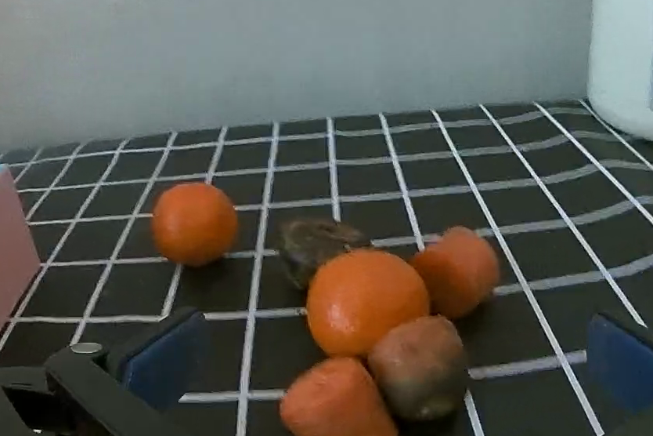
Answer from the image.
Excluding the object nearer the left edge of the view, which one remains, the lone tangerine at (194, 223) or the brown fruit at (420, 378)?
the brown fruit
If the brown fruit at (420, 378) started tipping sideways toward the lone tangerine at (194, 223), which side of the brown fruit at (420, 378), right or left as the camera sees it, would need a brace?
left
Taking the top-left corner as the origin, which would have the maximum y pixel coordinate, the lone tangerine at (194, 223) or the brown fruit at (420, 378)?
the brown fruit
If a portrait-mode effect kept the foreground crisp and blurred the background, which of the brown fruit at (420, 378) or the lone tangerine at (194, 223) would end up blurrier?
the lone tangerine
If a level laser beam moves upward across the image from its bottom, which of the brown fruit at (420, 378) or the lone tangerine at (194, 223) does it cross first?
the brown fruit
